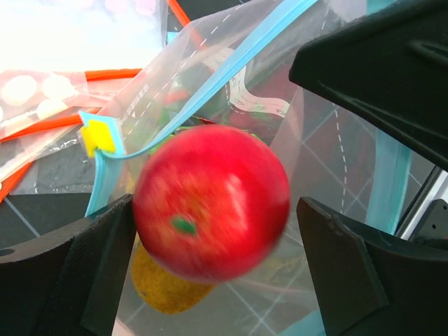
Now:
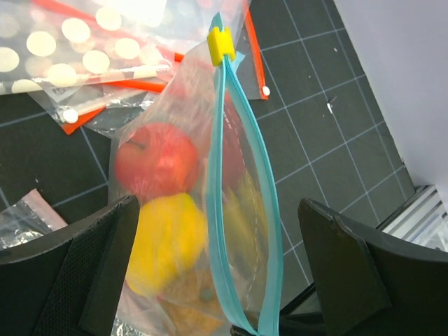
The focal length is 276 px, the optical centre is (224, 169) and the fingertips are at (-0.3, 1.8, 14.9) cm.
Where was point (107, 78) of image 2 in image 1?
[12, 128]
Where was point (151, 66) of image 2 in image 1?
[57, 100]
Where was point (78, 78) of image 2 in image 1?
out of view
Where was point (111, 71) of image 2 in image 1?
[14, 120]
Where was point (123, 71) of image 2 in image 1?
[27, 115]
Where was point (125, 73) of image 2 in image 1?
[31, 116]
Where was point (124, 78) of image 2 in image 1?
[33, 121]
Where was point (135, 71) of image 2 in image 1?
[38, 112]
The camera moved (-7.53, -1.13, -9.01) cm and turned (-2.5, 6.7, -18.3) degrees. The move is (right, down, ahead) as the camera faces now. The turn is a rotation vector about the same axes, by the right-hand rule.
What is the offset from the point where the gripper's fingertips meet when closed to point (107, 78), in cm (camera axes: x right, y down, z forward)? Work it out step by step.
Same point in image 1: (12, 128)
Lens distortion: small
Without the rotation = (12, 128) rotated by (2.5, -6.7, 18.3) degrees = (-18, 33)
Disparity in x = -18 - 107 = -125 px
Pixels from centre = -18 - 224 = -242 px
Depth = (focal length * move right - pixels from centre * move ahead) / disparity = (276 * (-7.53) - (-242) * (-9.01)) / (-125) = (-2078.28 - 2180.42) / (-125) = -4258.7 / (-125) = 34.1 cm
Right of the camera: about -14.6 cm
Down from the camera: about -11.3 cm
From the fingertips = (right, down, depth) - fingertips = (-14.6, -11.3, 34.1) - (-0.3, 1.8, 14.9) = (-14.3, -13.1, 19.2) cm
Would closing now pinch that exact spot? no
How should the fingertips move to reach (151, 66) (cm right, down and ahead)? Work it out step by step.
Same point in image 1: (57, 100)
Lens distortion: small
Without the rotation = (57, 100) rotated by (2.5, -6.7, 18.3) degrees = (43, 22)
Disparity in x = 43 - 151 = -108 px
Pixels from centre = 43 - 224 = -181 px
Depth = (focal length * move right - pixels from centre * move ahead) / disparity = (276 * (-7.53) - (-181) * (-9.01)) / (-108) = (-2078.28 - 1630.81) / (-108) = -3709.09 / (-108) = 34.3 cm
Right of the camera = (x - centre x) * depth / focal length = (151 - 224) * 34.3 / 276 = -9.1 cm
Down from the camera = (y - centre y) * depth / focal length = (66 - 169) * 34.3 / 276 = -12.8 cm
From the fingertips = (right, down, depth) - fingertips = (-9.1, -12.8, 34.3) - (-0.3, 1.8, 14.9) = (-8.8, -14.6, 19.4) cm
Would closing now pinch that exact spot? no
